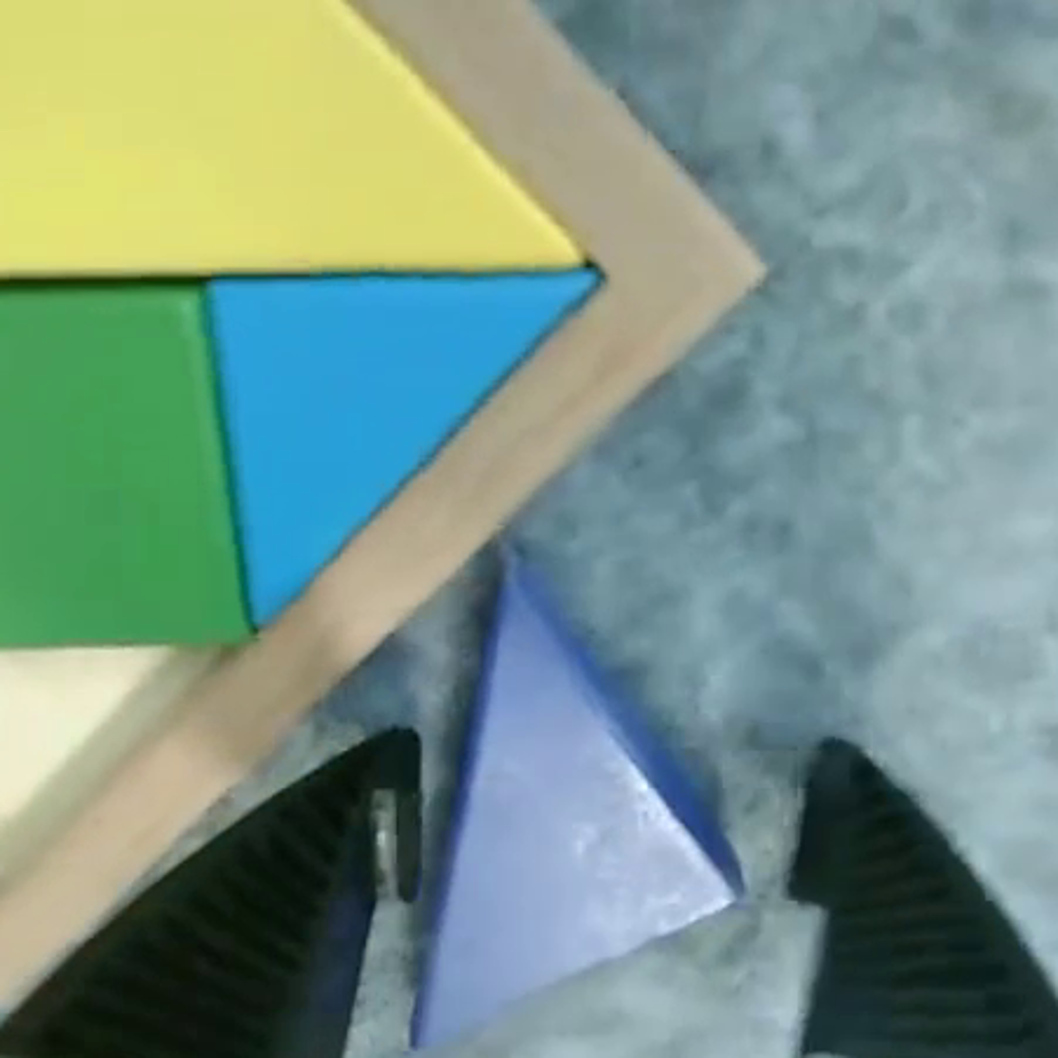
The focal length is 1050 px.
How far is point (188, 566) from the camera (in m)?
0.10
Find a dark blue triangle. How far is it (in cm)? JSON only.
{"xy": [587, 845], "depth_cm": 11.7}
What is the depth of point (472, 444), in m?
0.10
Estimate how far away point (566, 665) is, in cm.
11.0
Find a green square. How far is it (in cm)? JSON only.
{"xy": [29, 428], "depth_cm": 9.7}
